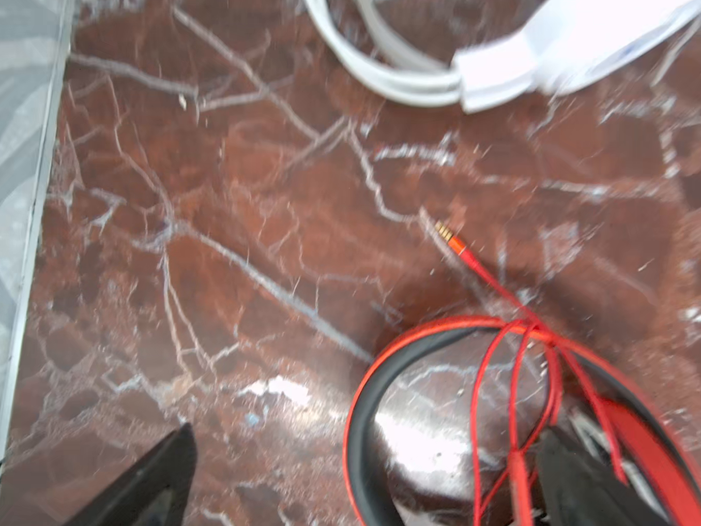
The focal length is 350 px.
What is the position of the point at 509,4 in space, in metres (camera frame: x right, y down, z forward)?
(0.107, -0.162, 0.225)

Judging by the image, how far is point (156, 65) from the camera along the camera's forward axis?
258 millimetres

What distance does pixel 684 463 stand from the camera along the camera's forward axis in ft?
0.563

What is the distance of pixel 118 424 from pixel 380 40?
0.338m

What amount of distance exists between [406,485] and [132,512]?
0.777 feet

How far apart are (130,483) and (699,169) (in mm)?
326

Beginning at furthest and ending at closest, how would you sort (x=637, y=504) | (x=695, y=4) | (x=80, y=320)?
1. (x=80, y=320)
2. (x=695, y=4)
3. (x=637, y=504)

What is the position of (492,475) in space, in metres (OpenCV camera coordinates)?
(0.104, 0.144, 0.255)

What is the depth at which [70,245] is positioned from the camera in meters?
0.279

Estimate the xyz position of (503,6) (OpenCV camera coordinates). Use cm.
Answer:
(10.3, -16.1, 22.6)

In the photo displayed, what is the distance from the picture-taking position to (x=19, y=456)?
0.986 feet

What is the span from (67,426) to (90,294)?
0.105 m

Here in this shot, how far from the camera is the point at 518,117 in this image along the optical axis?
231mm

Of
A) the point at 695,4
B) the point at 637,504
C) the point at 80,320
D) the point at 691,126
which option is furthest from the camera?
the point at 80,320

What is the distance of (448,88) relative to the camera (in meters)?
0.199

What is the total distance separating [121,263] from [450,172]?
0.256 m

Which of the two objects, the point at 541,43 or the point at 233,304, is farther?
the point at 233,304

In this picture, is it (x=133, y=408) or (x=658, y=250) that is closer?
(x=658, y=250)

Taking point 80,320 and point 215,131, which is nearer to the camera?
point 215,131

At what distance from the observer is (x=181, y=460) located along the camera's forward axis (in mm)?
88

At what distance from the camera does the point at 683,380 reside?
0.233 meters

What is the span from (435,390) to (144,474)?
0.699 ft

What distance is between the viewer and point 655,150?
222 millimetres
